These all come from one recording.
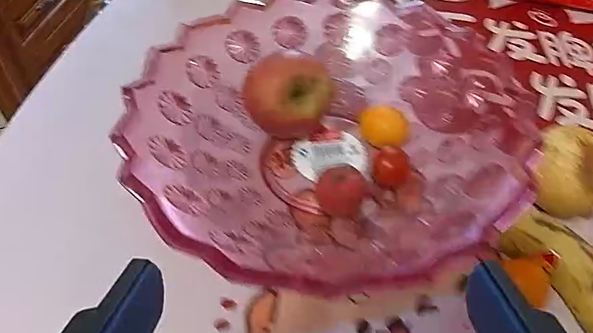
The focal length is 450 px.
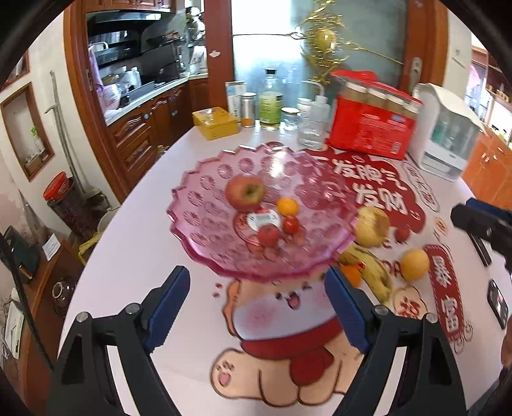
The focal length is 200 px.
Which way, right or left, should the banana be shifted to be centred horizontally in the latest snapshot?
left

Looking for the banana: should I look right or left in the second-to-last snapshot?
right

